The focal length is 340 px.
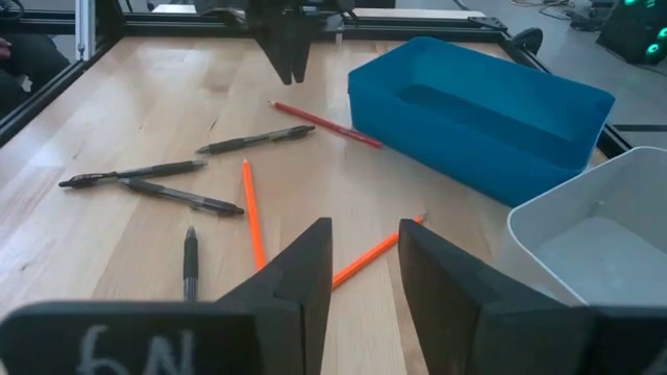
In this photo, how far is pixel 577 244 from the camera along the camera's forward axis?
308 mm

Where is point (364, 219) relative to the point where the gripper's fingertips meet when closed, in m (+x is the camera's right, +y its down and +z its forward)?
(0.020, 0.013, 0.217)

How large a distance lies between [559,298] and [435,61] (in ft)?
1.25

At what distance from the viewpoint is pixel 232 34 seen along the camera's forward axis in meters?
0.64

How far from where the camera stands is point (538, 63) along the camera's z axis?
0.54 m

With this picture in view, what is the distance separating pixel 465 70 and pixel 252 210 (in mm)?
348

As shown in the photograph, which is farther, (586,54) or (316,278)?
(586,54)

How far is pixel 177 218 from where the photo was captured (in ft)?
1.04

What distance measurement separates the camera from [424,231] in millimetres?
96

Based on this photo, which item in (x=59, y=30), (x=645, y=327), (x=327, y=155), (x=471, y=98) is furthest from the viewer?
(x=59, y=30)

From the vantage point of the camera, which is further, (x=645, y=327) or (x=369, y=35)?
(x=369, y=35)

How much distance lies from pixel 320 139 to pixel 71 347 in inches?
15.28

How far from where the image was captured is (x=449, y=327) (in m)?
0.07

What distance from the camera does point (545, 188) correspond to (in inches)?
11.91

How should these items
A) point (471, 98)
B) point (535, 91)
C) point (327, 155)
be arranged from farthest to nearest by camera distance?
point (471, 98) > point (535, 91) > point (327, 155)

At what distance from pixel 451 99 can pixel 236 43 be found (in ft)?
1.31

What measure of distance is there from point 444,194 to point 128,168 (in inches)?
13.42

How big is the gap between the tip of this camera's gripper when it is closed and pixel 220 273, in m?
0.20

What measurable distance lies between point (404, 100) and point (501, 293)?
1.478 feet

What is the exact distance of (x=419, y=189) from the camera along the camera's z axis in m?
0.36

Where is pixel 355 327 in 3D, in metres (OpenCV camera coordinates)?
(0.017, 0.104, 0.249)

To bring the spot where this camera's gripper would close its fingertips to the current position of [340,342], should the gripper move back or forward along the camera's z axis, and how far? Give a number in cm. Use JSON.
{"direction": "forward", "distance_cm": 13.2}

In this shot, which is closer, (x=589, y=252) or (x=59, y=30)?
(x=589, y=252)

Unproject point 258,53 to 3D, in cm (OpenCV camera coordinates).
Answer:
(-12.9, -23.3, 59.2)

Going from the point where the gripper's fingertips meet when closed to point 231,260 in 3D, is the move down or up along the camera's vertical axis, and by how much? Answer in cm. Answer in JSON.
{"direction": "down", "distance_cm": 4.5}

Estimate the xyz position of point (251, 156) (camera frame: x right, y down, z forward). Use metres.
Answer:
(-0.092, -0.034, 0.387)

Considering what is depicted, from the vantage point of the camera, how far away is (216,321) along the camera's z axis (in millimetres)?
35
